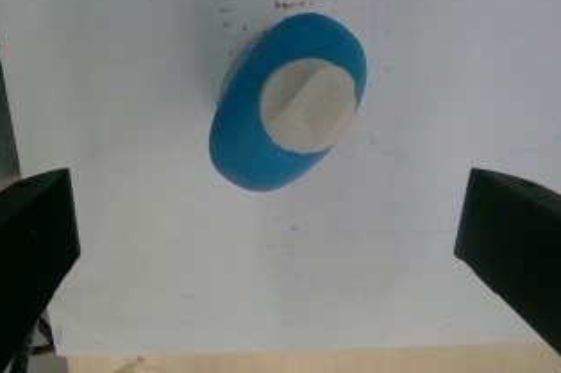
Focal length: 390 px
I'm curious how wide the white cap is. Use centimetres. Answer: That'd be about 3.1cm.
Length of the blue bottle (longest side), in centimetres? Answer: 8.1cm.
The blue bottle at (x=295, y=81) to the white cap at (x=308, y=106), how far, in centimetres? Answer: Just about 0.9cm.
